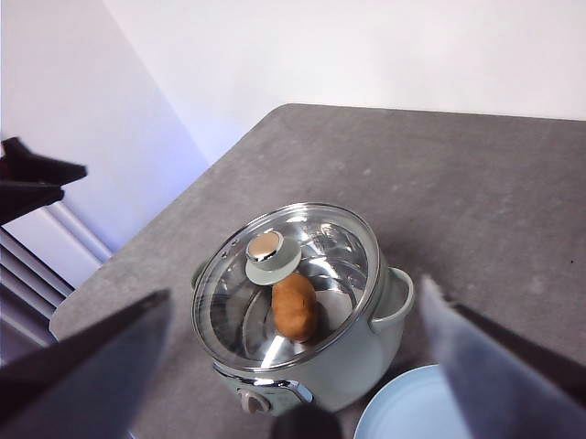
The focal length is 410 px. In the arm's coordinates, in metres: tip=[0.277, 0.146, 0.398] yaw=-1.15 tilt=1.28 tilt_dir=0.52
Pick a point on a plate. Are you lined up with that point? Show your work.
Plate: at (412, 407)
Where the gripper would land, going straight down: below the picture
Error right in the picture ≈ 0.015 m
Error up in the picture ≈ 0.140 m
Picture right, in the arm's axes = (cos(yaw), sin(yaw)) = (cos(-1.15), sin(-1.15)) = (0.408, -0.913)
Picture up, in the arm's axes = (-sin(yaw), cos(yaw)) = (0.913, 0.408)
Move = error right × picture right + error up × picture up = 0.015 × (0.408, -0.913) + 0.140 × (0.913, 0.408) = (0.134, 0.043) m
New position = tip + move = (0.277, 0.146) + (0.134, 0.043) = (0.411, 0.189) m
Length of the move = √(0.134² + 0.043²) = 0.141 m
Lined up (within 0.02 m)? 0.141 ≥ 0.02, so no
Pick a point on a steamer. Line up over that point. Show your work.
Steamer: at (302, 311)
Where the gripper would land, going straight down: below the picture
Error right in the picture ≈ -0.084 m
Error up in the picture ≈ 0.226 m
Picture right, in the arm's axes = (cos(yaw), sin(yaw)) = (cos(-1.15), sin(-1.15)) = (0.408, -0.913)
Picture up, in the arm's axes = (-sin(yaw), cos(yaw)) = (0.913, 0.408)
Move = error right × picture right + error up × picture up = -0.084 × (0.408, -0.913) + 0.226 × (0.913, 0.408) = (0.172, 0.169) m
New position = tip + move = (0.277, 0.146) + (0.172, 0.169) = (0.449, 0.315) m
Length of the move = √(0.172² + 0.169²) = 0.241 m
Lined up before moving (within 0.02 m)? 0.241 ≥ 0.02, so no
